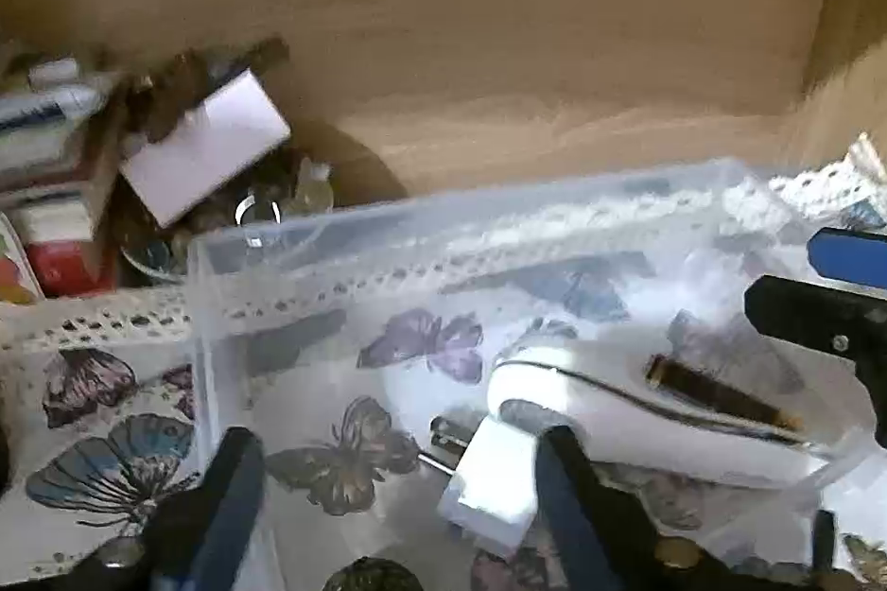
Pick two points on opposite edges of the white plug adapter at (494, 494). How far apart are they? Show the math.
True span ≈ 3.7 cm
Edge pixels: (473, 536), (527, 430)
Span in pixels = sqrt((527 - 473)^2 + (536 - 430)^2) = 119 px
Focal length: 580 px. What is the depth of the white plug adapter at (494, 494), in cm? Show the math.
Depth = focal length * true span / span in pixels = 580 * 3.7 / 119 = 18.0 cm
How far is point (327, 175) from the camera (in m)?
0.28
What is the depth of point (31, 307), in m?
0.20
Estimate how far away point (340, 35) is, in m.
0.29
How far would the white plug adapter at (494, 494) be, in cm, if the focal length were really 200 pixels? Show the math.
Depth = focal length * true span / span in pixels = 200 * 3.7 / 119 = 6.2 cm
